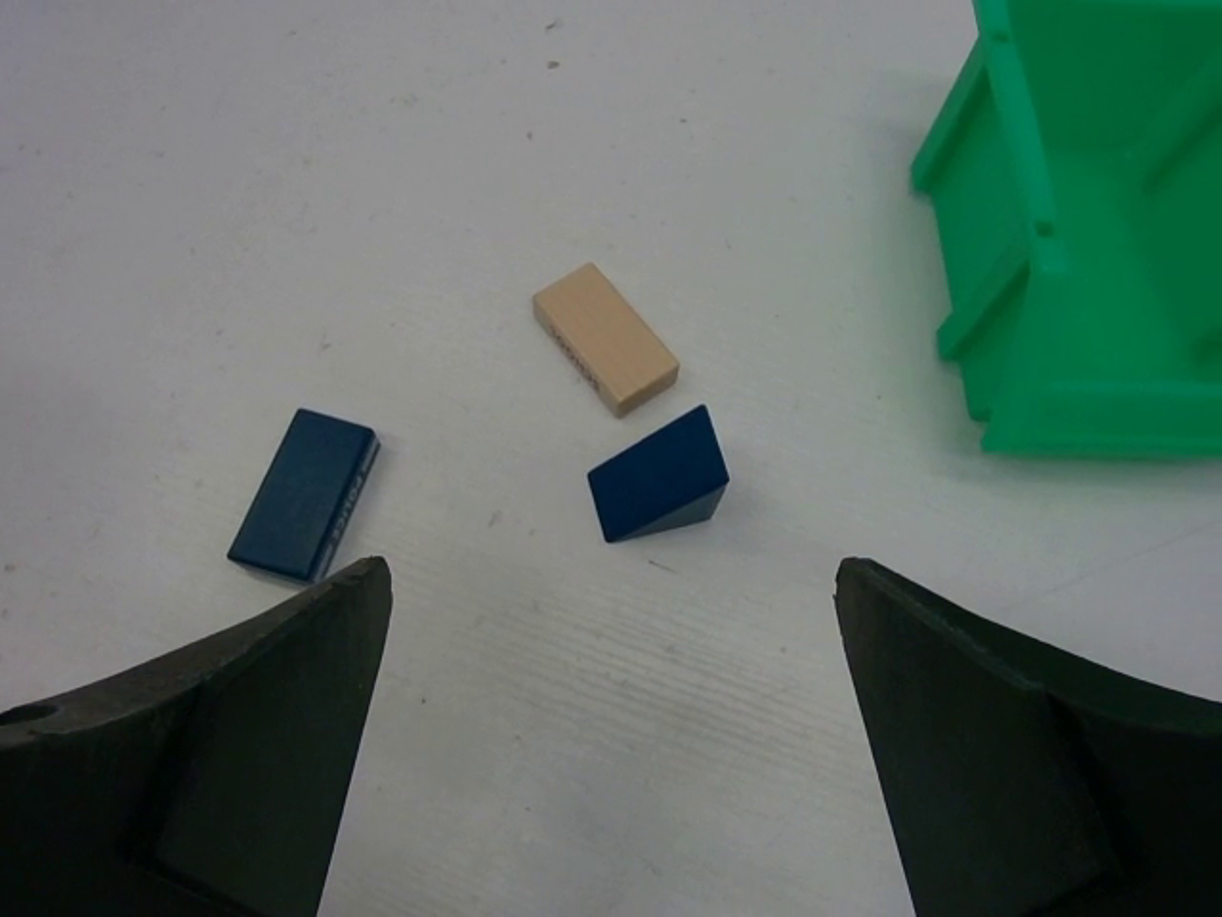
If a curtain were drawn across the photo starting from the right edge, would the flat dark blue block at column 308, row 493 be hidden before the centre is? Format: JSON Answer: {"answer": "no"}
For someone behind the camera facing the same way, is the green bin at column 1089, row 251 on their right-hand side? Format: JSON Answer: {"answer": "yes"}
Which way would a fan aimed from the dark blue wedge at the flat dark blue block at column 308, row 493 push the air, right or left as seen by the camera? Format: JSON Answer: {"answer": "left"}
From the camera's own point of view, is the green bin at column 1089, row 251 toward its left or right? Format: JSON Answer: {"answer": "right"}
